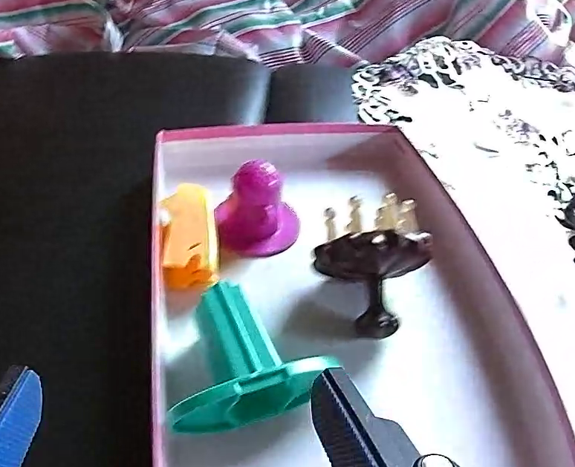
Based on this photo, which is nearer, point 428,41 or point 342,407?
point 342,407

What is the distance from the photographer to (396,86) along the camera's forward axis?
1.572ft

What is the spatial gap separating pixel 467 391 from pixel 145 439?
0.166 metres

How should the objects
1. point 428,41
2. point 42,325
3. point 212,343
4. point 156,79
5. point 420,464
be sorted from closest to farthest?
point 420,464, point 212,343, point 42,325, point 156,79, point 428,41

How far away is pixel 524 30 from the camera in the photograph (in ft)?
1.888

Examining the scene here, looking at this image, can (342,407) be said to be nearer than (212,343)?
Yes

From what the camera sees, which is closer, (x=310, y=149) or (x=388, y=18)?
(x=310, y=149)

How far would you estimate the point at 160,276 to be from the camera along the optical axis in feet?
0.740

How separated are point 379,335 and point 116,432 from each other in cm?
13.9

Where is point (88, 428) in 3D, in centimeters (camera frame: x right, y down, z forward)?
(-9.1, 9.5, 18.9)

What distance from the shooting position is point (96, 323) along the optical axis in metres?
0.234

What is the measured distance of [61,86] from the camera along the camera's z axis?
44.0 centimetres

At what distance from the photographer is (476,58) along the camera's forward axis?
1.825ft

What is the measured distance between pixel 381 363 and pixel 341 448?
141 mm

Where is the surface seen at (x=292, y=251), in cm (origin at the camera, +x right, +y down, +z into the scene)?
(0.3, 1.1, 27.9)

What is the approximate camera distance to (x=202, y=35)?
1.887 feet

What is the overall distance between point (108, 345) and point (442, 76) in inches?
18.88

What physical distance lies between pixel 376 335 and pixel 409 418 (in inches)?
1.83

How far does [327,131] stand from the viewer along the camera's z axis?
1.118 feet

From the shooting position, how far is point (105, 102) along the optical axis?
417mm

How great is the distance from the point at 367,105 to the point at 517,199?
0.171 metres

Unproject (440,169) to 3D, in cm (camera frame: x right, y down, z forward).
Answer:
(13.4, -5.4, 37.7)

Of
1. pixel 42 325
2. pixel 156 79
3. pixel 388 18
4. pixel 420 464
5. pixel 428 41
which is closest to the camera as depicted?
pixel 420 464
